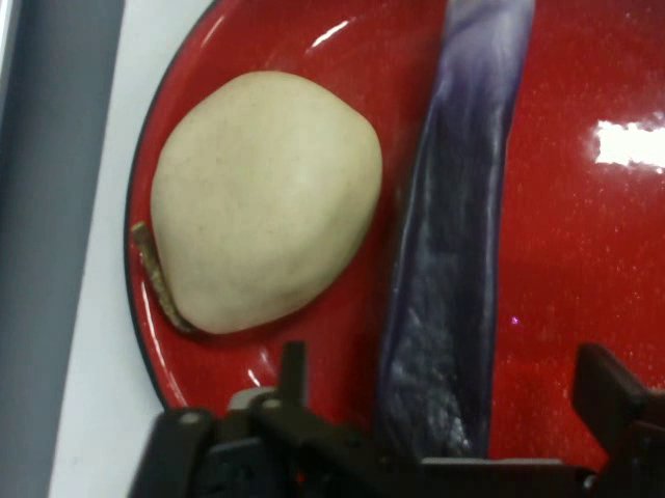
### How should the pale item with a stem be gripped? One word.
Gently

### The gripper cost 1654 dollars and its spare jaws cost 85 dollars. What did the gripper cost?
1654 dollars

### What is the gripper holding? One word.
Nothing

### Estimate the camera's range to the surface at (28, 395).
about 27.2 cm

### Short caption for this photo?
Pale fruit and purple eggplant on red

